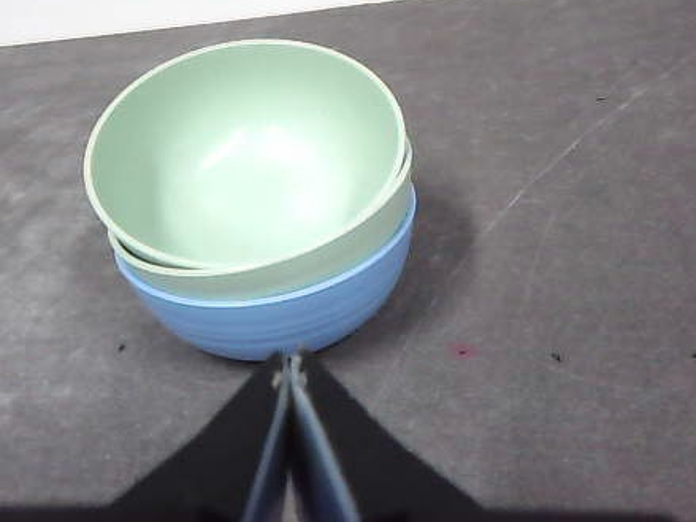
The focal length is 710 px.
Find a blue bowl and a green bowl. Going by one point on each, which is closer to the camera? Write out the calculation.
Blue bowl: pixel (305, 319), depth ~ 27.7 cm
Green bowl: pixel (244, 153), depth ~ 36.1 cm
Depths: 27.7 < 36.1
Answer: blue bowl
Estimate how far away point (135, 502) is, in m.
0.078
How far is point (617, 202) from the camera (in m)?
0.374
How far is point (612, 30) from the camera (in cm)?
56.5
